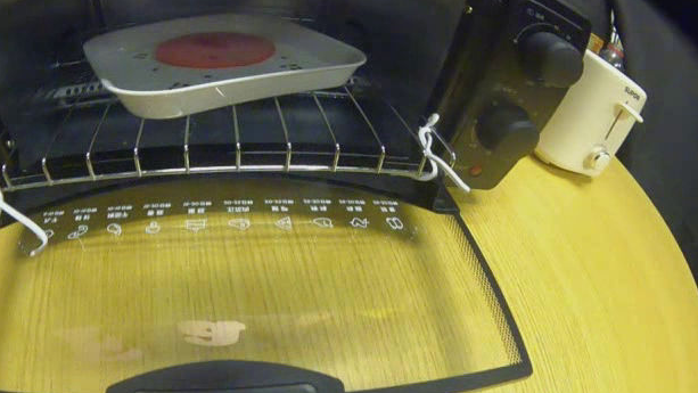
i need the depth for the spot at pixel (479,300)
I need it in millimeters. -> Roughly 196 mm.
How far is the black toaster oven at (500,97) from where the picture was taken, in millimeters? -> It's 196 mm away.
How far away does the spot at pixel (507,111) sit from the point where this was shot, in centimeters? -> 19.7 cm from the camera.
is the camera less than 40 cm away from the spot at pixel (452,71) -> yes
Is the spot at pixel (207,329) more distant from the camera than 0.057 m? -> yes
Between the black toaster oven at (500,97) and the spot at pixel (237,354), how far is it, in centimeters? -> Roughly 21.1 cm.
